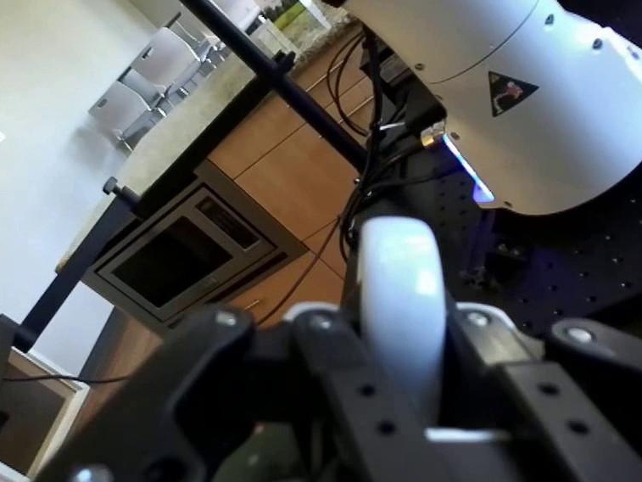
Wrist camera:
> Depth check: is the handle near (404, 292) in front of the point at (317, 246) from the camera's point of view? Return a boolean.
True
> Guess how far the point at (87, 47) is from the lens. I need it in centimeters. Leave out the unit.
599.6
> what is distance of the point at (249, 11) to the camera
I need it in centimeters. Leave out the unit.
310.3
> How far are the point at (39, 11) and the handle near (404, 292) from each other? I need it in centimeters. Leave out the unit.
669.2
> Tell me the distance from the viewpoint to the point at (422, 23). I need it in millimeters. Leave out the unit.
453
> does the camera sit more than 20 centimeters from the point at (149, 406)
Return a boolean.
False
